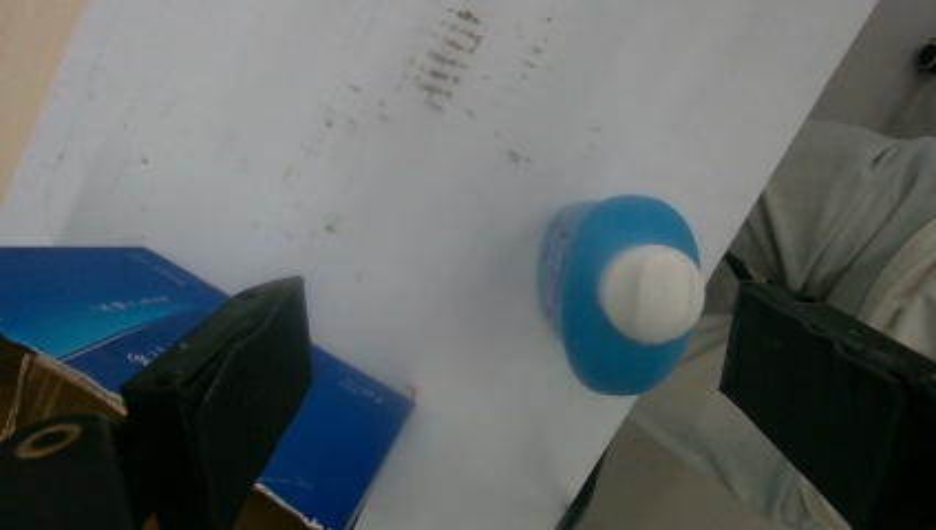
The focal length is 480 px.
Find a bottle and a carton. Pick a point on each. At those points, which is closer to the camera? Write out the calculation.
Bottle: pixel (617, 297), depth ~ 15.9 cm
Carton: pixel (122, 303), depth ~ 27.8 cm
Comparison: 15.9 < 27.8
Answer: bottle
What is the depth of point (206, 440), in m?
0.063
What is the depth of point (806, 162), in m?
0.447
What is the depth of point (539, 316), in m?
0.349
